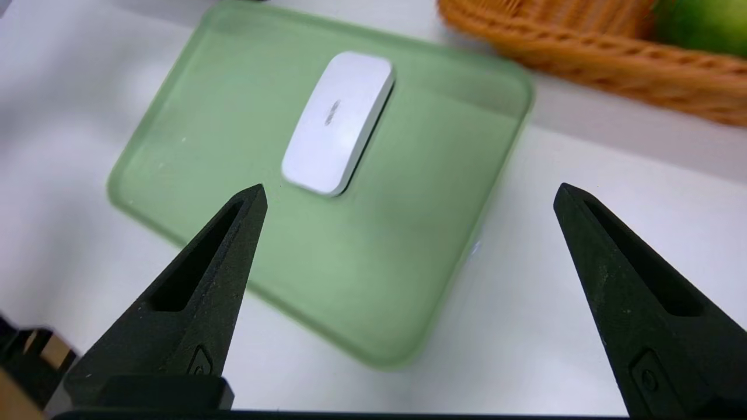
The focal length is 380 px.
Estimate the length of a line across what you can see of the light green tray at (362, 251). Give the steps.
Actual size ≈ 27.1 cm
Edges: (249, 289), (394, 36)
Apparent size = √((394 - 249)² + (289 - 36)²) = 292 px
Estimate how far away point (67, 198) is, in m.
0.439
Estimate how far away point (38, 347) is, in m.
0.537
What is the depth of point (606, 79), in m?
0.279
